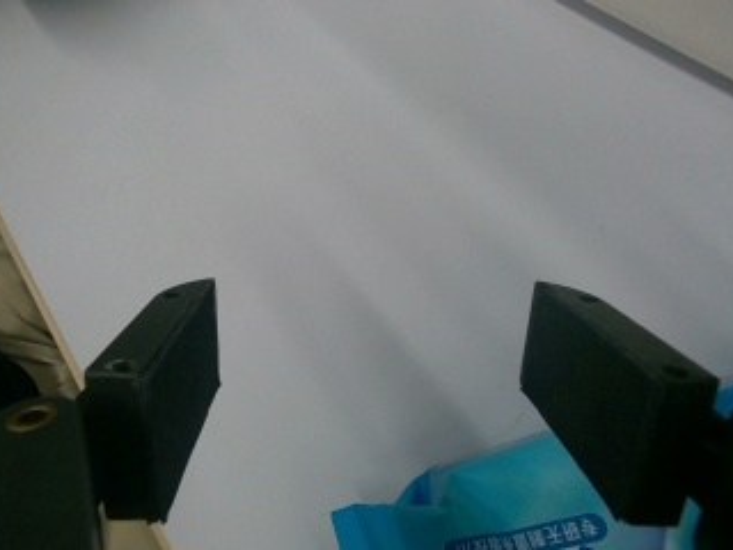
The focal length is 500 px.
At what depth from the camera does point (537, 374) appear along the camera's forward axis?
10.1 cm

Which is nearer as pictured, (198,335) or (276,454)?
(198,335)

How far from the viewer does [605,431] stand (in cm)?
8.0

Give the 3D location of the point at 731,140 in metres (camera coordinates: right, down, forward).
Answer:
(0.144, -0.053, 0.209)

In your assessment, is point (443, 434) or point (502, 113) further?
point (502, 113)

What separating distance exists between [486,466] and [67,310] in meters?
0.202

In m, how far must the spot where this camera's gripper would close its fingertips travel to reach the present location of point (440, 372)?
0.092

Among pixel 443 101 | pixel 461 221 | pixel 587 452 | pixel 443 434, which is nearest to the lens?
pixel 587 452

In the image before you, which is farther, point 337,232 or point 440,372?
point 337,232

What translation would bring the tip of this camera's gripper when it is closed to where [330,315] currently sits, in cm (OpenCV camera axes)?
(-1.4, 0.8, 9.5)

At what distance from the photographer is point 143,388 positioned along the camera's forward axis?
0.210 ft

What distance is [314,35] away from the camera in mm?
256

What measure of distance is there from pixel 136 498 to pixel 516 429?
0.483ft

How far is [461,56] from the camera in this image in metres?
0.240

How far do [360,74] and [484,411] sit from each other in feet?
0.545

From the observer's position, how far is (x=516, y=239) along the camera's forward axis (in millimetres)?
208

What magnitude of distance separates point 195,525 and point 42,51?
28.4 centimetres

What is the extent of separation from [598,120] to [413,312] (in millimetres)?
115

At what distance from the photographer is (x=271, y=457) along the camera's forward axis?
0.629ft

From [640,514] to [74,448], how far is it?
0.078 m

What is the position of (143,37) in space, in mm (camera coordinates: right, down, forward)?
(-128, -136, 274)

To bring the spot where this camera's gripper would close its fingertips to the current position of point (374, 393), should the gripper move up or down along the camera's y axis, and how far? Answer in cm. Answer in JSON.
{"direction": "down", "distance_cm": 3.7}

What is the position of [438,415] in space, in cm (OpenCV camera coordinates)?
(2.7, 5.3, 18.9)

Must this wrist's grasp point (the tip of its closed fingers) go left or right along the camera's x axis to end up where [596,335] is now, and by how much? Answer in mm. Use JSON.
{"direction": "right", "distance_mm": 38}

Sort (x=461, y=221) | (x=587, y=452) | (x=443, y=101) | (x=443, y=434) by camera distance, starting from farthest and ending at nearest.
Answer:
(x=443, y=101), (x=461, y=221), (x=443, y=434), (x=587, y=452)

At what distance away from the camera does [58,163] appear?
0.836ft

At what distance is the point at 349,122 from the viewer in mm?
237
